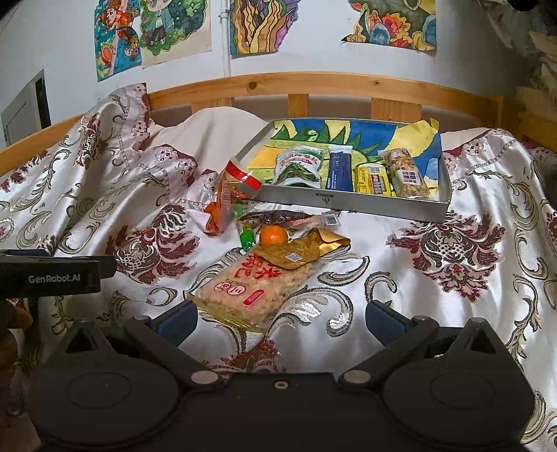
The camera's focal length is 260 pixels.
Q1. quick check: point (223, 63) or the tray at (352, 204) closer to cam?
A1. tray at (352, 204)

Q2. quick check: point (288, 342) or point (170, 203) closer to cam?
A2. point (288, 342)

Q3. quick check: point (61, 284) or point (153, 62) closer to cam?
A3. point (61, 284)

